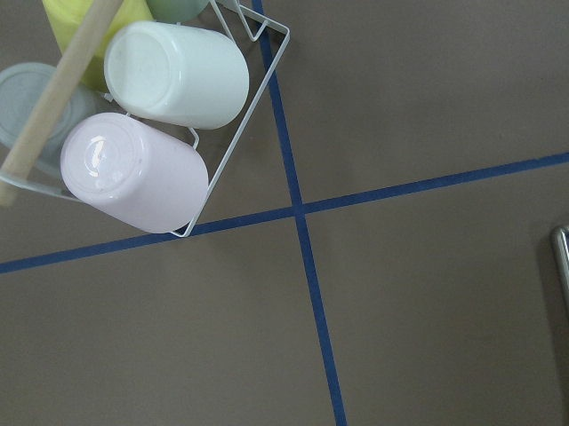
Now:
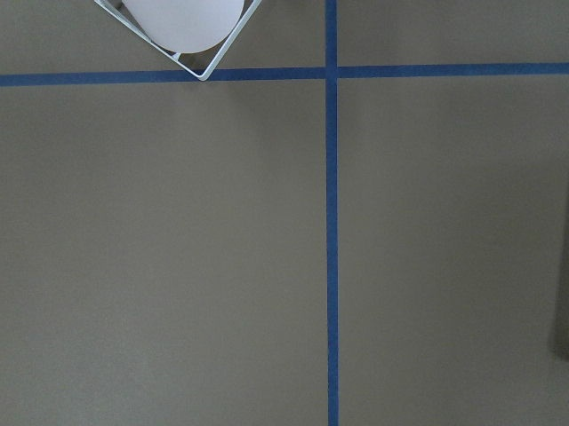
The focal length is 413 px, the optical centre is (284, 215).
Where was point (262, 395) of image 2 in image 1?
out of view
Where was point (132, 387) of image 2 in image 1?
out of view
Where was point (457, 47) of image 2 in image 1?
[405, 169]
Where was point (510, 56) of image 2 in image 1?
[454, 168]
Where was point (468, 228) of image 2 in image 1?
[456, 329]
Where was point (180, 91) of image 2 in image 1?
[166, 250]
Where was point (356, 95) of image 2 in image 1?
[324, 225]
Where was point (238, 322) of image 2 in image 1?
out of view
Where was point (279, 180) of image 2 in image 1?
[268, 315]
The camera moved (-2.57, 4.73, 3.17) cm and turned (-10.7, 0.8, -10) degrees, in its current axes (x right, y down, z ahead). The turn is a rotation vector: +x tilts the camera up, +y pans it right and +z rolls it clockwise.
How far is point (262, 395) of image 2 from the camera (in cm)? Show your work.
Same point in image 1: out of view, so can't triangulate
Estimated depth ≈ 39.4 cm
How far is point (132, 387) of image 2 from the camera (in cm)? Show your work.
Same point in image 1: out of view, so can't triangulate
Estimated depth ≈ 39.5 cm
